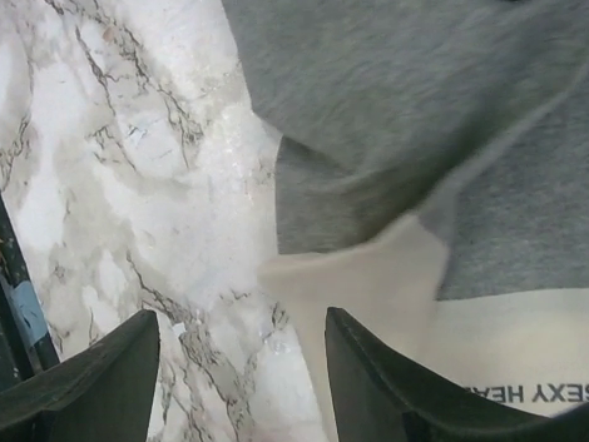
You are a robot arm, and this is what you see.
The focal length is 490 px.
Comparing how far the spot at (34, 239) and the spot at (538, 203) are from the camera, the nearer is the spot at (538, 203).
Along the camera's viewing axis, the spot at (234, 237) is 22 centimetres out.
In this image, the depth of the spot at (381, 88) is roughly 18 centimetres.
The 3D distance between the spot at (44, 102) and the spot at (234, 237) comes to 12 centimetres.
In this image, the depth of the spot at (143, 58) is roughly 23 centimetres.
